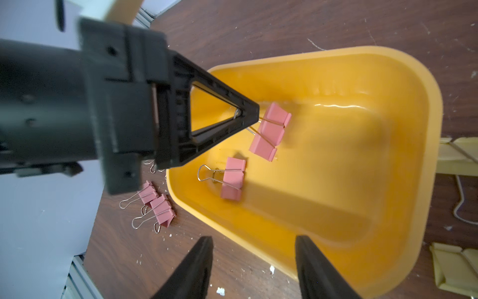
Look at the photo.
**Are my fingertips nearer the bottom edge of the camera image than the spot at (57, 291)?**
No.

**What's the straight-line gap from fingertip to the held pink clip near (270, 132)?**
About 111 mm from the held pink clip near (270, 132).

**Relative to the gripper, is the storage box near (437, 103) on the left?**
no

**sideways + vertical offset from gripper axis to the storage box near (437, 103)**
The alignment correction needed for the storage box near (437, 103) in the tool frame is 112 mm to the right and 67 mm up.

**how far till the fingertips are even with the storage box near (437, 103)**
It's 38 mm.

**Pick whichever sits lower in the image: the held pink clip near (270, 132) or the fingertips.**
In the image, the fingertips appear lower than the held pink clip near (270, 132).

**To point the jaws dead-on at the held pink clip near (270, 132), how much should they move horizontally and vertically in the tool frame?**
In the gripper's own frame, pointing the fingers straight at the held pink clip near (270, 132) calls for a shift of 25 mm to the right and 25 mm up.

